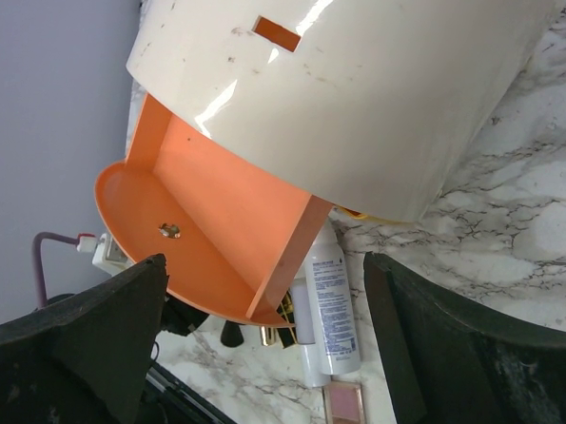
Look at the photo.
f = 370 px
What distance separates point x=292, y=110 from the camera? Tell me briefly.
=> It's 16.9cm away.
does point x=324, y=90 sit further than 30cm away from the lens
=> no
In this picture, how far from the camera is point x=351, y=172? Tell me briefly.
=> Point x=351, y=172 sits about 18.3cm away.
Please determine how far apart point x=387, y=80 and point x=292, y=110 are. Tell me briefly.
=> approx 4.5cm
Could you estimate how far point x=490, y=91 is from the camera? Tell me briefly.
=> About 21.3cm.
